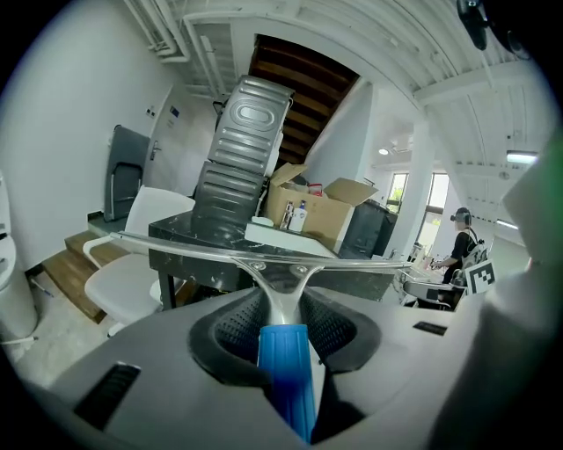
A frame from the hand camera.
[INFO] pixel (400, 248) depth value: 1.3 m
[INFO] sensor-to-pixel (223, 189) distance: 1.0 m
[INFO] pixel (322, 140) to pixel (223, 189) straight line: 2.1 m
